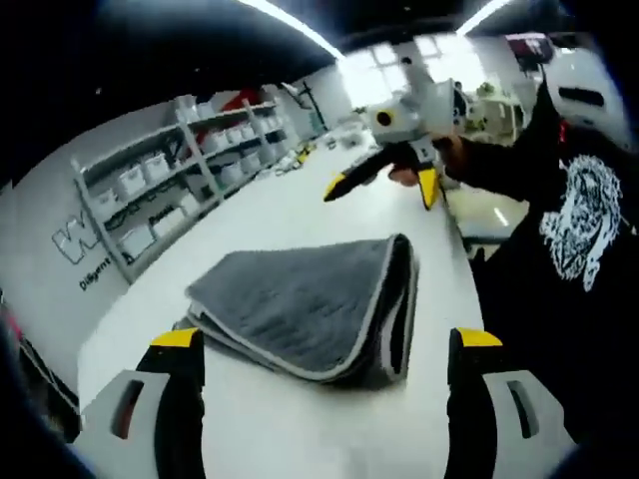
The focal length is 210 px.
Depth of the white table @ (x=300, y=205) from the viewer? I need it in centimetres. 58.7 centimetres
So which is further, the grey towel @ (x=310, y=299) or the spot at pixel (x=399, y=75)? the spot at pixel (x=399, y=75)
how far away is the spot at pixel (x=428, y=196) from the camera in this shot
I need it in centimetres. 21.1 centimetres
